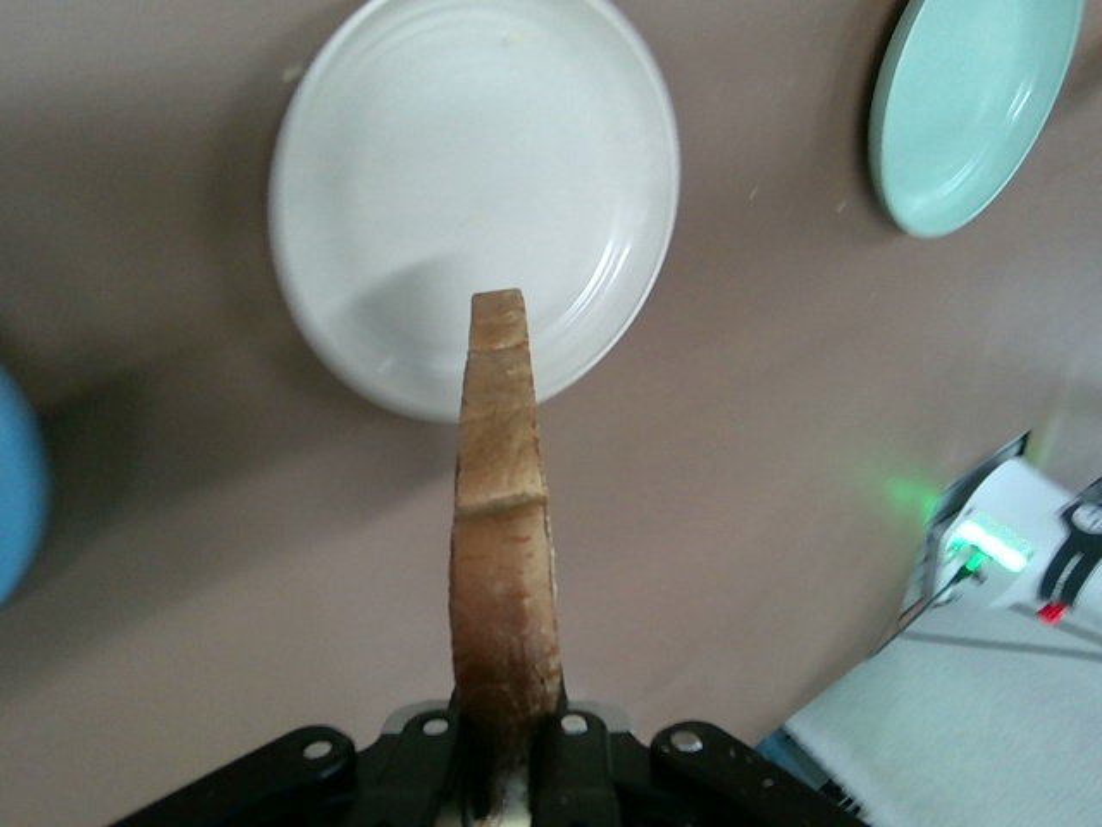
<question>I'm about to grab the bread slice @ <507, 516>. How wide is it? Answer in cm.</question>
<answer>1.7 cm</answer>
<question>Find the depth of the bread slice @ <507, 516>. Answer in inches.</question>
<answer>4.6 in</answer>
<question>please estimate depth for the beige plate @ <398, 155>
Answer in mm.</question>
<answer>287 mm</answer>
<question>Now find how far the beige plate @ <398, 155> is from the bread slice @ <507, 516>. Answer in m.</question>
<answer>0.222 m</answer>
